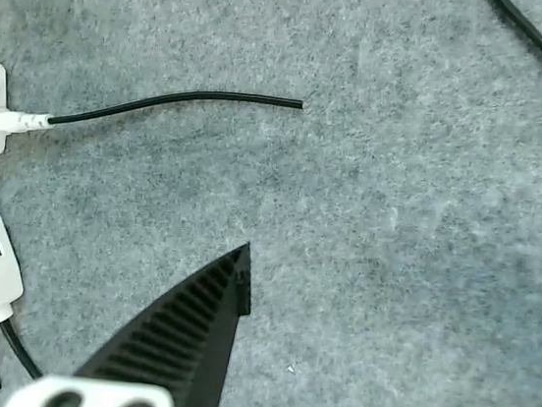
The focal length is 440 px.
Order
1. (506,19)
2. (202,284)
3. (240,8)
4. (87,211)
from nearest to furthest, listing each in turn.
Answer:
(202,284), (506,19), (240,8), (87,211)

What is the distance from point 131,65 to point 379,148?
0.13 m

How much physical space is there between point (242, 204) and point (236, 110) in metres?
0.04

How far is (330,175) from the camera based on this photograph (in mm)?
202

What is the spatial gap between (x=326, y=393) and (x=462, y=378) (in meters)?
0.06

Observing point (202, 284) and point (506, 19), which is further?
point (506, 19)

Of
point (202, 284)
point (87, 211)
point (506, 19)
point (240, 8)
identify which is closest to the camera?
point (202, 284)

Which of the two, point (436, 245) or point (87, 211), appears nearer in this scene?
point (436, 245)

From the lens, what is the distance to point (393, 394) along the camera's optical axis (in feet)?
0.66

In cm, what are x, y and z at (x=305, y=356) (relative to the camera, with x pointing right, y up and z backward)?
(1.6, -7.2, -21.0)

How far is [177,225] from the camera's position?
22.2cm

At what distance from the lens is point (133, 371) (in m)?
0.08

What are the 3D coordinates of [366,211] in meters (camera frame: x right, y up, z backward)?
(0.043, -0.004, -0.199)

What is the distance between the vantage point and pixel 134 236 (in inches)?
8.97

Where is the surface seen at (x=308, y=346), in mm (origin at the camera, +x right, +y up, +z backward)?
(18, -67, -209)

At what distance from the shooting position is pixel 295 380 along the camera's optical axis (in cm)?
21.2

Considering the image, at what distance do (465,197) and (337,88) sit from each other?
0.07 meters

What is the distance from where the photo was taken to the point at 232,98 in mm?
209

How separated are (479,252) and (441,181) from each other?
34 mm

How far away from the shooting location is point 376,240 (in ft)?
0.65

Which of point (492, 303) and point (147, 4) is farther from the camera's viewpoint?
point (147, 4)

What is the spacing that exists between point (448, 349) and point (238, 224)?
0.11 m

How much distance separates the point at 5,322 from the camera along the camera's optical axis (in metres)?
0.24
